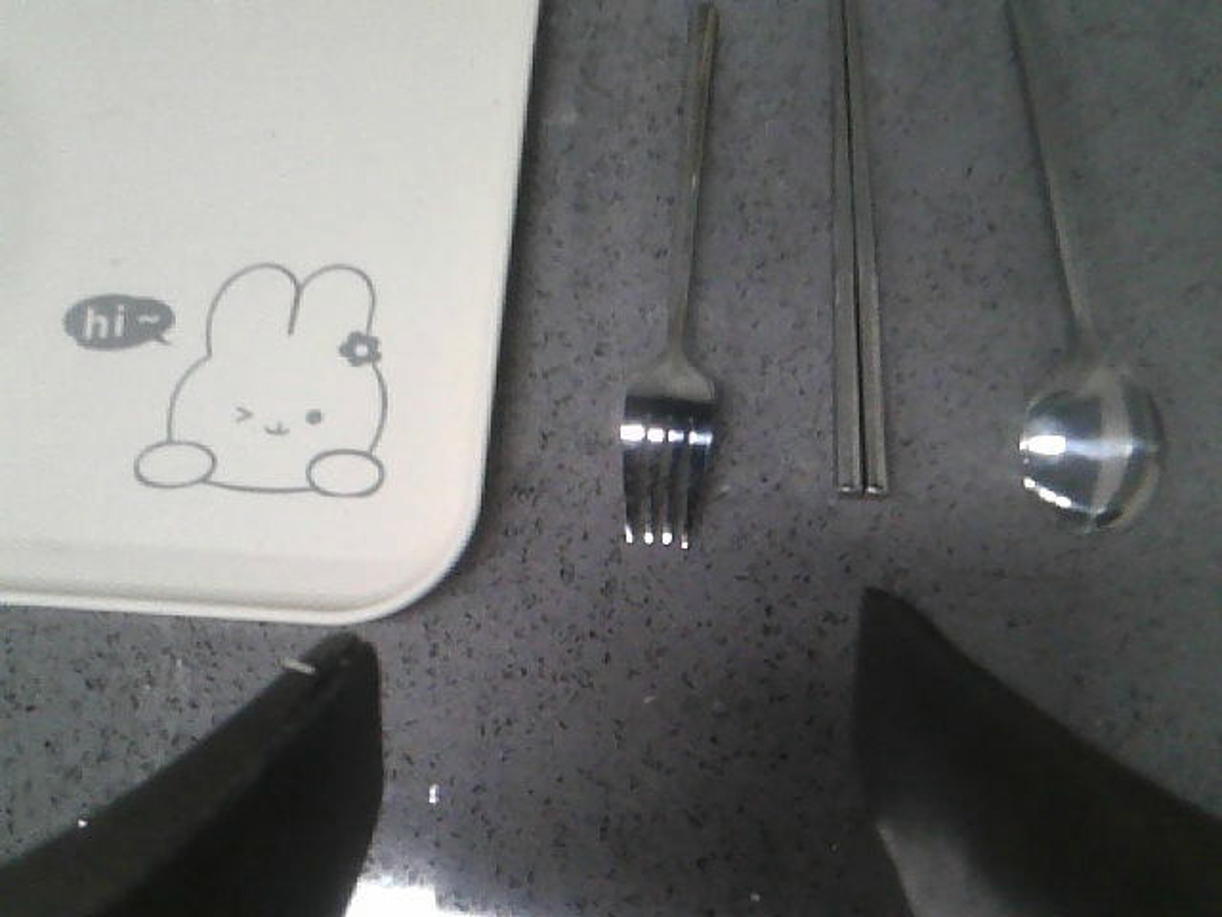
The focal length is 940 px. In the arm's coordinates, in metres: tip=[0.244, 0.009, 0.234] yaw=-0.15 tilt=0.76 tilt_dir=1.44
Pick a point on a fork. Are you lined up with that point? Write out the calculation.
Fork: pixel (674, 423)
Going straight down, the gripper lands at: (640, 765)
Error right in the image ≈ 0.012 m
Error up in the image ≈ 0.087 m
Image right, in the arm's axes = (cos(yaw), sin(yaw)) = (cos(-0.15), sin(-0.15)) = (0.989, -0.149)
Image up, in the arm's axes = (-sin(yaw), cos(yaw)) = (0.149, 0.989)
Move = error right · image right + error up · image up = 0.012 · (0.989, -0.149) + 0.087 · (0.149, 0.989) = (0.025, 0.084) m
New position = tip + move = (0.244, 0.009) + (0.025, 0.084) = (0.269, 0.093) m
Length of the move = √(0.025² + 0.084²) = 0.088 m
Lined up (within 0.02 m)? 0.088 ≥ 0.02, so no
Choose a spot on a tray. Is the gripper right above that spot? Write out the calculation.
Tray: pixel (287, 230)
Going straight down, the gripper lands at: (640, 765)
Error right in the image ≈ -0.100 m
Error up in the image ≈ 0.152 m
Image right, in the arm's axes = (cos(yaw), sin(yaw)) = (cos(-0.15), sin(-0.15)) = (0.989, -0.149)
Image up, in the arm's axes = (-sin(yaw), cos(yaw)) = (0.149, 0.989)
Move = error right · image right + error up · image up = -0.100 · (0.989, -0.149) + 0.152 · (0.149, 0.989) = (-0.076, 0.165) m
New position = tip + move = (0.244, 0.009) + (-0.076, 0.165) = (0.168, 0.174) m
Length of the move = √((-0.076)² + 0.165²) = 0.182 m
Lined up (within 0.02 m)? 0.182 ≥ 0.02, so no
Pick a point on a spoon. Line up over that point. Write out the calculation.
Spoon: pixel (1089, 442)
Going straight down, the gripper lands at: (640, 765)
Error right in the image ≈ 0.122 m
Error up in the image ≈ 0.078 m
Image right, in the arm's axes = (cos(yaw), sin(yaw)) = (cos(-0.15), sin(-0.15)) = (0.989, -0.149)
Image up, in the arm's axes = (-sin(yaw), cos(yaw)) = (0.149, 0.989)
Move = error right · image right + error up · image up = 0.122 · (0.989, -0.149) + 0.078 · (0.149, 0.989) = (0.132, 0.059) m
New position = tip + move = (0.244, 0.009) + (0.132, 0.059) = (0.376, 0.068) m
Length of the move = √(0.132² + 0.059²) = 0.145 m
Already lined up (within 0.02 m)? 0.145 ≥ 0.02, so no
